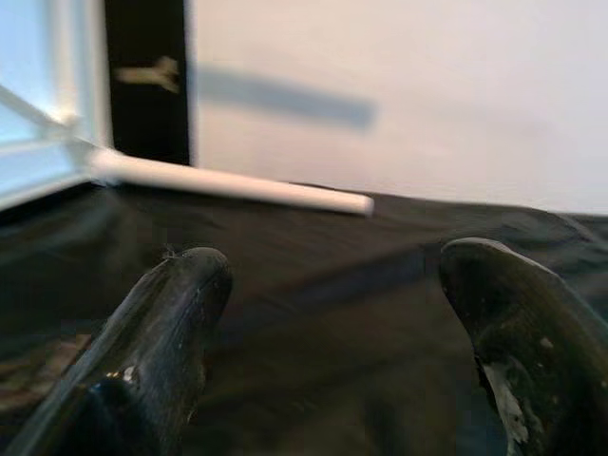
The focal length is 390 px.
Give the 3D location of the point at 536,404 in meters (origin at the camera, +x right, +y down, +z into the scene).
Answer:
(0.039, 0.031, 0.065)

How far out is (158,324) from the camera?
6.5 centimetres

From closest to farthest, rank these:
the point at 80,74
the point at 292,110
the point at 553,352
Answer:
the point at 553,352 → the point at 80,74 → the point at 292,110

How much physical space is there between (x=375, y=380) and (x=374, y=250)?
0.641 feet

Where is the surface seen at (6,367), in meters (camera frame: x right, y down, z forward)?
(-0.157, 0.076, 0.201)

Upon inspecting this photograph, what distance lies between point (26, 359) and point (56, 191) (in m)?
0.309

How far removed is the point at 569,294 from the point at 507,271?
1.1 cm

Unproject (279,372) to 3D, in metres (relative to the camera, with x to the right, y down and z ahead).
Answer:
(-0.014, 0.085, 0.216)

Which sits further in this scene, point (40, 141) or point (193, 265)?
point (40, 141)

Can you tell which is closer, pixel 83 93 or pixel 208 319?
pixel 208 319

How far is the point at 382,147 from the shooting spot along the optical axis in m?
0.670

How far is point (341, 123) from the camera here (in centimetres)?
66.5

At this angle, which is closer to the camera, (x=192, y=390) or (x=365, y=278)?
(x=192, y=390)

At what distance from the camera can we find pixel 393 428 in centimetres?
18.4

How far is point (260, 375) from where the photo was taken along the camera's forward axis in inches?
8.38

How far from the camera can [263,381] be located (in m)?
0.208

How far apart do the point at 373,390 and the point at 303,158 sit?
1.741 feet

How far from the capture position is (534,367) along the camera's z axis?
65 millimetres

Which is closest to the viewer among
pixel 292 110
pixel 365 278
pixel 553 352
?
pixel 553 352

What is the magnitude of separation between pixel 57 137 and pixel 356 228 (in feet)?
1.194

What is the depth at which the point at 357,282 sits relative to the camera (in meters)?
0.328

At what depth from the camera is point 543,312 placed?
0.211ft
